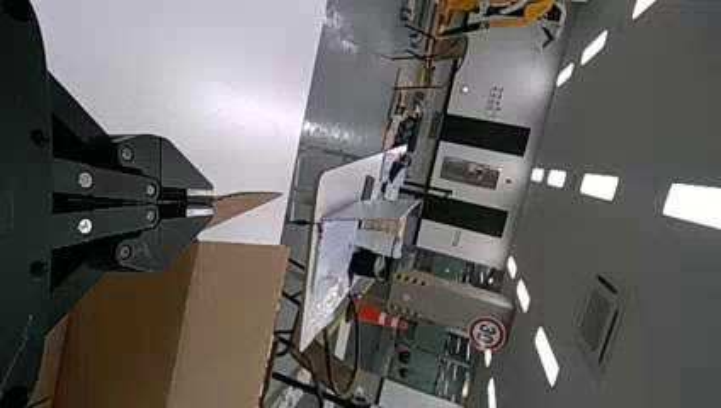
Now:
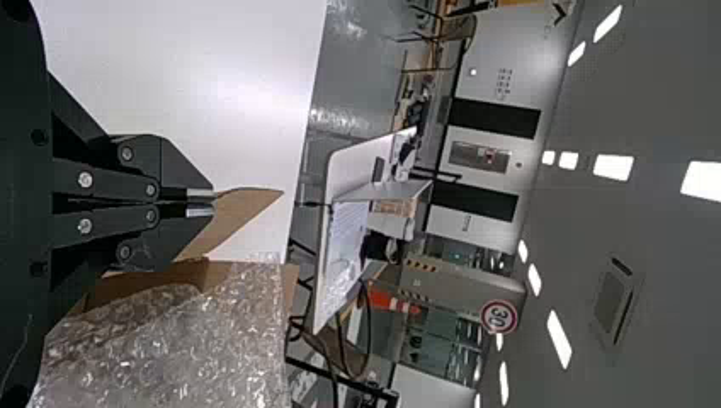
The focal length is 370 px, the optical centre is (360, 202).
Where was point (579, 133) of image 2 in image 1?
[566, 152]
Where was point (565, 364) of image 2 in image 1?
[552, 381]
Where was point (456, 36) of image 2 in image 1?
[448, 56]
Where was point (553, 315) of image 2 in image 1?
[541, 332]
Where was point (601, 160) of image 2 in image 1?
[587, 179]
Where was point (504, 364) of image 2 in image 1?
[492, 380]
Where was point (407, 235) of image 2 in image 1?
[395, 252]
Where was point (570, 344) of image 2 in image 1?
[557, 361]
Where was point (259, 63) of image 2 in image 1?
[252, 97]
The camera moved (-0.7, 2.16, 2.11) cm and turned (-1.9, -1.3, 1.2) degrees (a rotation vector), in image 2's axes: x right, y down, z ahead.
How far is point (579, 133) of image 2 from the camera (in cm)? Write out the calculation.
In image 1: (566, 152)
Lens distortion: small
Without the rotation = (566, 152) rotated by (1.9, 1.3, -1.2) degrees = (577, 134)
Shift in x = 577 - 579 = -2 px, too small to triangulate
Depth by eye ≈ 648.2 cm
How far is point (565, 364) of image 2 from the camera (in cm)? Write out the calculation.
In image 1: (552, 381)
Lens distortion: small
Without the rotation = (552, 381) rotated by (1.9, 1.3, -1.2) degrees = (563, 364)
Shift in x = 563 - 565 = -2 px, too small to triangulate
Depth by eye ≈ 448.7 cm
